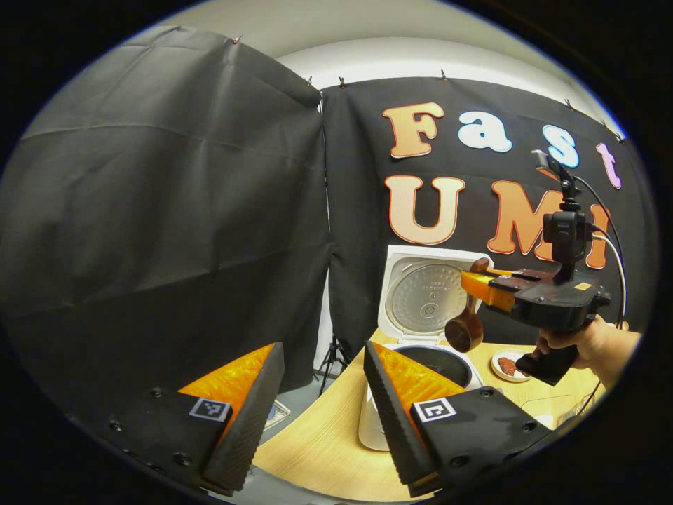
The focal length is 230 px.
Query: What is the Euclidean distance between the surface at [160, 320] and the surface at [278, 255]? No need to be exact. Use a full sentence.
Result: The actual distance between the surface at [160, 320] and the surface at [278, 255] is close to 476mm.
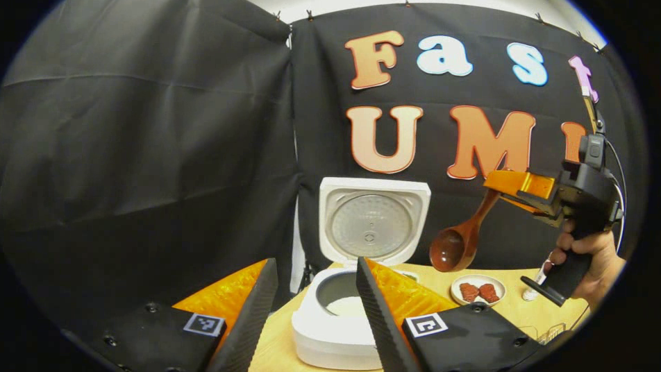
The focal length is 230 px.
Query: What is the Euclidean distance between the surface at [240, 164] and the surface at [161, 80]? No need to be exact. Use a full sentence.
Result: The actual distance between the surface at [240, 164] and the surface at [161, 80] is close to 456mm.
